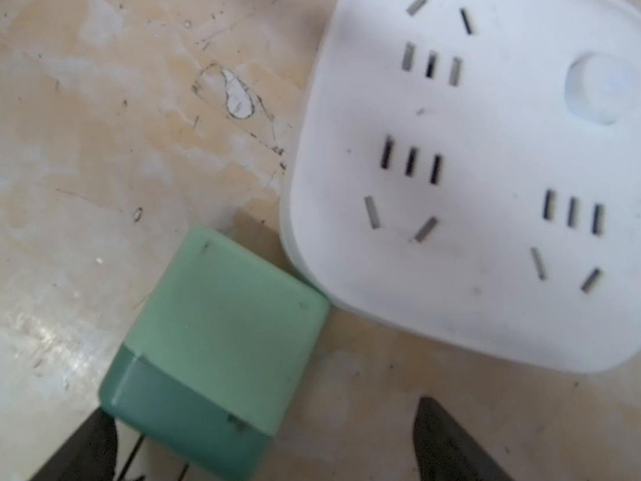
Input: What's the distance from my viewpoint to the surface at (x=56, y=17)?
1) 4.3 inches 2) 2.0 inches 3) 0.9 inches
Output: 1
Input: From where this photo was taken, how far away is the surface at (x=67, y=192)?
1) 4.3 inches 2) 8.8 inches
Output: 1
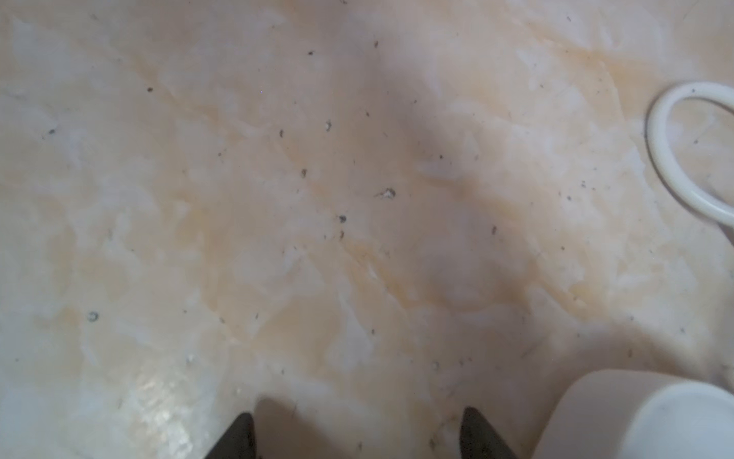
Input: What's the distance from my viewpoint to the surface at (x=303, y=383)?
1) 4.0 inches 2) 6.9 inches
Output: 1
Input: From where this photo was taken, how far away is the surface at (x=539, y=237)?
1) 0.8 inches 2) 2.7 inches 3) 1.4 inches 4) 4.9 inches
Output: 4
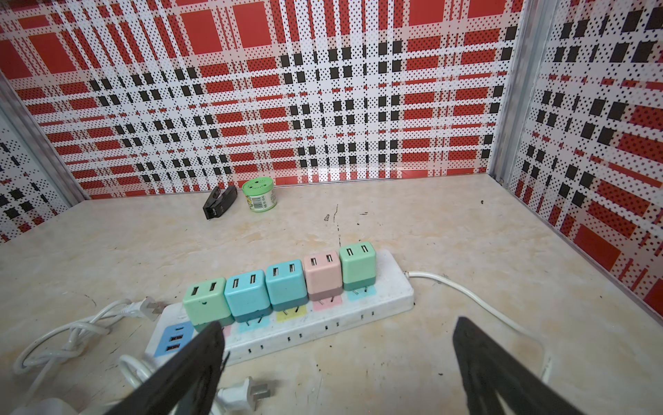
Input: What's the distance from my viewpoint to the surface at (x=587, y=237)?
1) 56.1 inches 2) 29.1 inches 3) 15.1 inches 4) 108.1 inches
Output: 3
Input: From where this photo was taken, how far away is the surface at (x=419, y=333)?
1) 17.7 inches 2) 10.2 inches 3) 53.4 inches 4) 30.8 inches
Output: 2
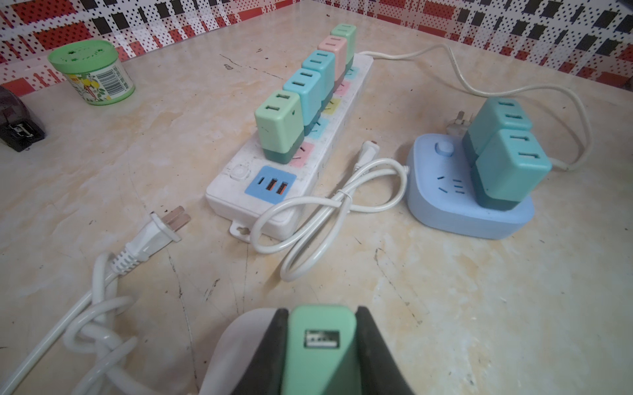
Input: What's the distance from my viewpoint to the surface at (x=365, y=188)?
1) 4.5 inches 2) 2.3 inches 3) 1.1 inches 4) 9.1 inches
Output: 4
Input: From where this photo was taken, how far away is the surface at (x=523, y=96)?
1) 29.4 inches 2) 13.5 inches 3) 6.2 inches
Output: 2
